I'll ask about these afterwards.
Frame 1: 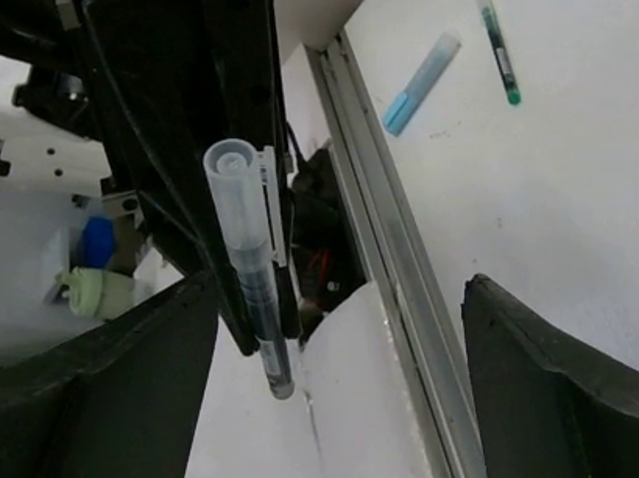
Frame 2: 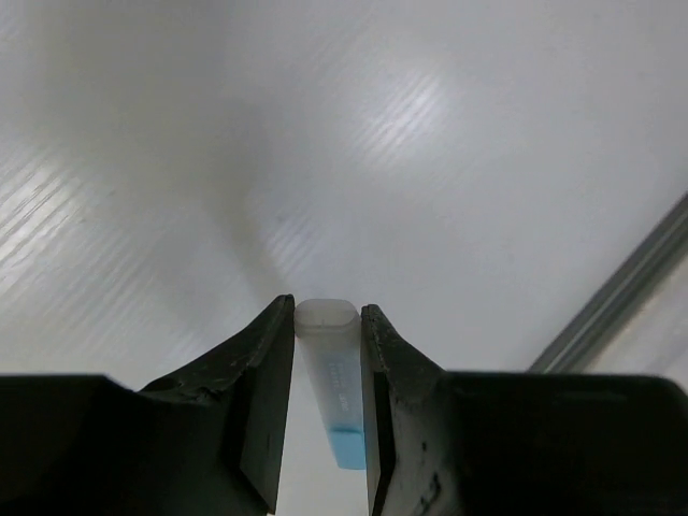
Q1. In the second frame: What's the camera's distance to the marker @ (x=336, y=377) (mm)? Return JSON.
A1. {"result_mm": 160}

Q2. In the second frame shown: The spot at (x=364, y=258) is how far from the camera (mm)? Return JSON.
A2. {"result_mm": 238}

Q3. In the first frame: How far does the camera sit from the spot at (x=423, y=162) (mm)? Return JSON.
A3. {"result_mm": 603}

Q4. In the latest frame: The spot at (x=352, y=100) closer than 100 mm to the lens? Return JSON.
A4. {"result": false}

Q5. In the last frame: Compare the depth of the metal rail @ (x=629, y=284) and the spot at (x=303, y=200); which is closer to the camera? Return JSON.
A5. {"result": "spot at (x=303, y=200)"}

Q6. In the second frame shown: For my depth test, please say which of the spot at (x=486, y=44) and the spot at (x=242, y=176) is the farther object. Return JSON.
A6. {"result": "spot at (x=486, y=44)"}

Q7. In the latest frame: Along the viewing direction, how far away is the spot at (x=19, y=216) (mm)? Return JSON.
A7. {"result_mm": 161}

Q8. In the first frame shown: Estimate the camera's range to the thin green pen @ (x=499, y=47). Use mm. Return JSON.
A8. {"result_mm": 543}

